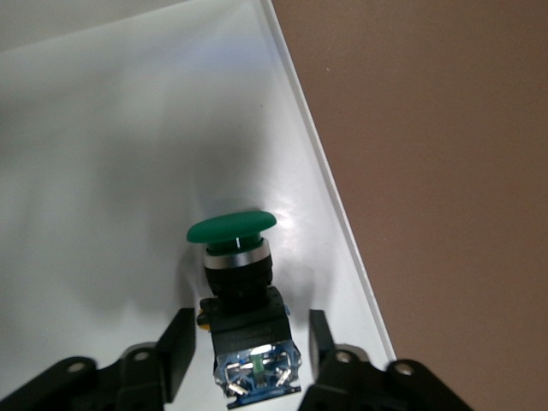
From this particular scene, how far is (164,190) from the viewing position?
7.16 inches

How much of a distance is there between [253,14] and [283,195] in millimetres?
103

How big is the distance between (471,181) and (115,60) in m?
0.256

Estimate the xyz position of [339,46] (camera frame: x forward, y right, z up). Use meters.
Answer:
(0.235, 0.045, 0.114)

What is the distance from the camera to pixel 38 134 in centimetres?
17.2

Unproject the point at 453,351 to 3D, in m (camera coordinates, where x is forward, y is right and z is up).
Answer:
(0.259, 0.140, -0.114)

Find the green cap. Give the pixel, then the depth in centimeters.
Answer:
[233, 229], 14.1 centimeters

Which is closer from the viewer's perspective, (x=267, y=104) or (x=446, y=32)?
(x=267, y=104)

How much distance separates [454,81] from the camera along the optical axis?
0.813 ft

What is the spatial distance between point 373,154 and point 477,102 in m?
0.093

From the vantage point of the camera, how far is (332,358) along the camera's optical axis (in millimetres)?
114

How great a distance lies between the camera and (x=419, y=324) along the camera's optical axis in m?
0.254

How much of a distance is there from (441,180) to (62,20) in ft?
0.859

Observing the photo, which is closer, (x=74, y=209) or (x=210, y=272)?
(x=210, y=272)

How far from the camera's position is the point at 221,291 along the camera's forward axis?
14.3cm

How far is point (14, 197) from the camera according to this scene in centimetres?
17.1

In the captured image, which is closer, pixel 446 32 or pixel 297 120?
pixel 297 120

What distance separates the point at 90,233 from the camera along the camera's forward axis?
17.7cm
